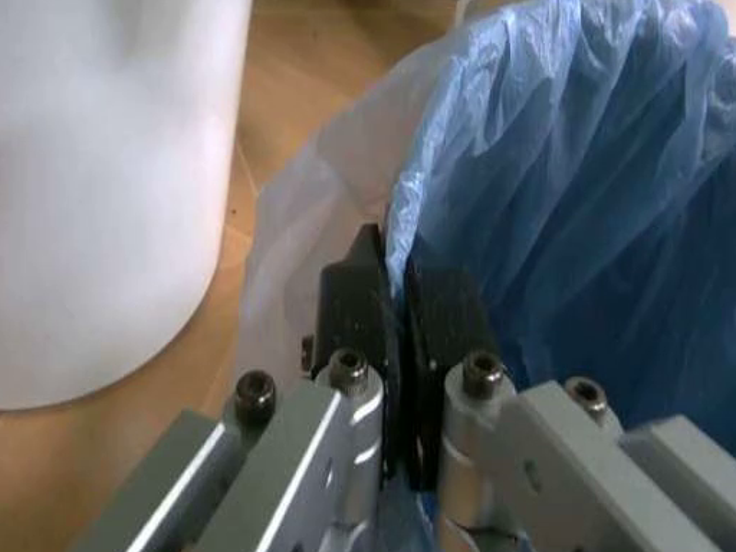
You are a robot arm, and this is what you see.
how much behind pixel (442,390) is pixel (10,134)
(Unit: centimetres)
Relative to pixel (442,390), pixel (10,134) is further back by 14.0cm.
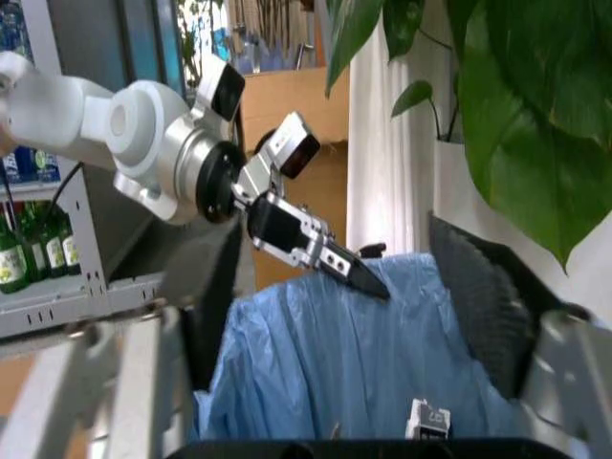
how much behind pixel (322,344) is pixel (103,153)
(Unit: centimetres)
Relative to pixel (322,344), pixel (103,153) is further back by 11.1cm.
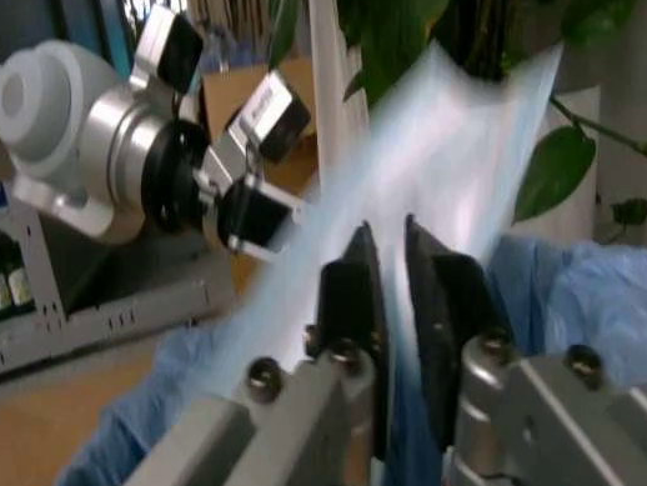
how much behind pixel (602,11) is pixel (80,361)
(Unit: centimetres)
Relative to pixel (602,11), pixel (80,361) is further back by 80.7cm.
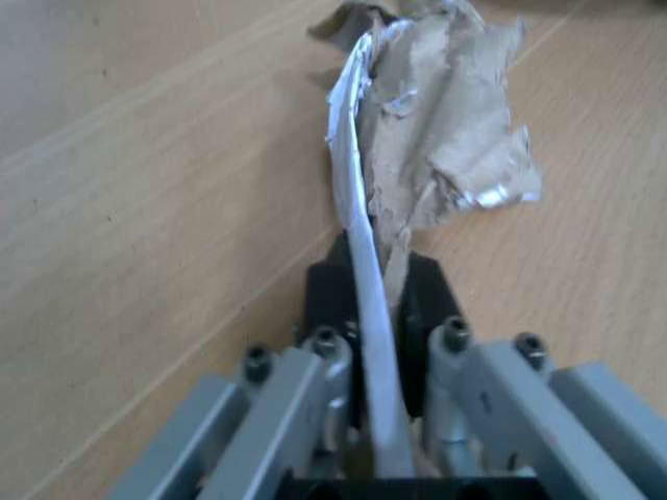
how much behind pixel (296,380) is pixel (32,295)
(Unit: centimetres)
Relative to pixel (296,380), pixel (32,295) is further back by 7.8cm.
